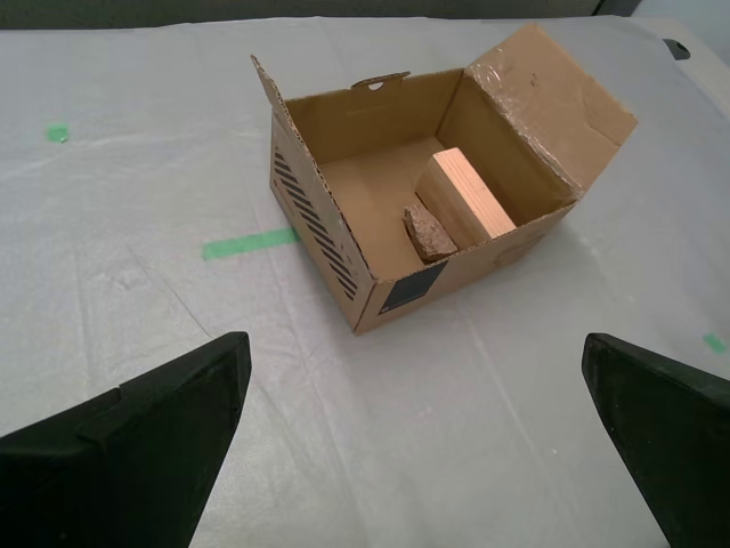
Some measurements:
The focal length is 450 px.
distance to point (56, 48) minus distance to point (332, 346) (millimetres) ... 84
dist point (540, 412) to point (107, 119) (millimetres) ... 460
point (462, 296) distance from point (179, 154) (millimetres) ... 287
dist point (332, 346) to point (56, 48) (millimetres) ... 401
distance from camera to point (540, 412) (millimetres) ... 360
point (107, 119) range from camera (millimetres) ... 408
